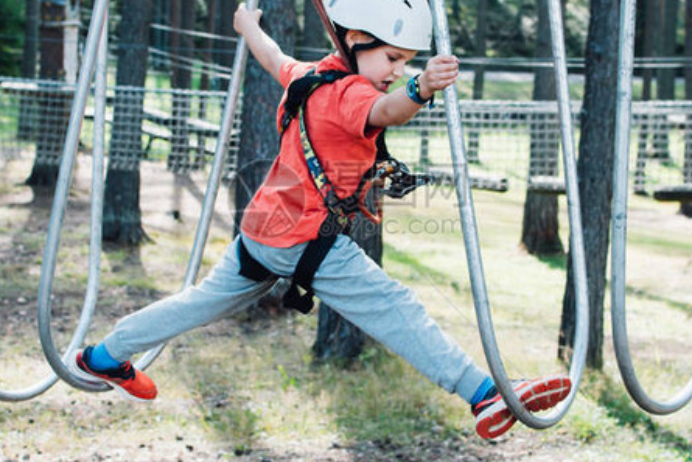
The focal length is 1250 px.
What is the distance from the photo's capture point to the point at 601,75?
24.0 ft

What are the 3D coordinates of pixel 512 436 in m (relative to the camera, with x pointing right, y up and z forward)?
(0.87, -1.07, 6.55)

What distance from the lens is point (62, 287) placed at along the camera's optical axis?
9.57 m

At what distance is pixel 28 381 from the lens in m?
7.07

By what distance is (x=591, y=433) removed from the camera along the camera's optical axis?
645 centimetres

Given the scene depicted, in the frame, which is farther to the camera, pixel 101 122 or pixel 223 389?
pixel 223 389

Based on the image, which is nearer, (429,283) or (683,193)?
(683,193)

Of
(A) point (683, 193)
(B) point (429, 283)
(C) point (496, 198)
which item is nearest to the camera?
(A) point (683, 193)

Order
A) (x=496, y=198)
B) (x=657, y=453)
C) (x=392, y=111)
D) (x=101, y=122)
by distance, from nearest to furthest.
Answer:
(x=392, y=111)
(x=101, y=122)
(x=657, y=453)
(x=496, y=198)

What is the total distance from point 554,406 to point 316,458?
122 inches

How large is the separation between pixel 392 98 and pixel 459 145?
269mm

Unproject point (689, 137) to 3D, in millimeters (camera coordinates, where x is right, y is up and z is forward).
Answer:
(3127, 849, 11328)

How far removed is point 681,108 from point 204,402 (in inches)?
167

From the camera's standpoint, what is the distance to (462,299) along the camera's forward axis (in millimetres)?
9537

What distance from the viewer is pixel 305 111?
311cm

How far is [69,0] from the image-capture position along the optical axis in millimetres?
12873

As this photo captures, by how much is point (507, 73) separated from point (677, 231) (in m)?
18.2

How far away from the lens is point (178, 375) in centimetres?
736

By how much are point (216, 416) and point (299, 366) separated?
37.8 inches

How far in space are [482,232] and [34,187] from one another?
15.9 ft

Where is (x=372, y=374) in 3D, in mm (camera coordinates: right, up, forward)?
(155, -837, 7327)

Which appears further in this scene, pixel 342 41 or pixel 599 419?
pixel 599 419

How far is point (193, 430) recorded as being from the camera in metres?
6.49
